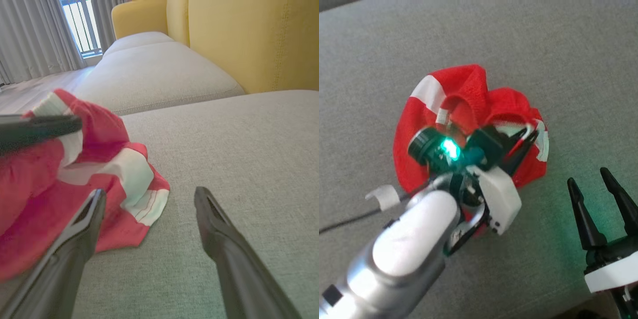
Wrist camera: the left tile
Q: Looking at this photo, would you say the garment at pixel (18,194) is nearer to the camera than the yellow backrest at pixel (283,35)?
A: Yes
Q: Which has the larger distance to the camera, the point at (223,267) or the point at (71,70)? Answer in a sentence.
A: The point at (71,70) is the more distant one.
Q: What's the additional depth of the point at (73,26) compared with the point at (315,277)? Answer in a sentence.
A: It's 317 cm farther away.
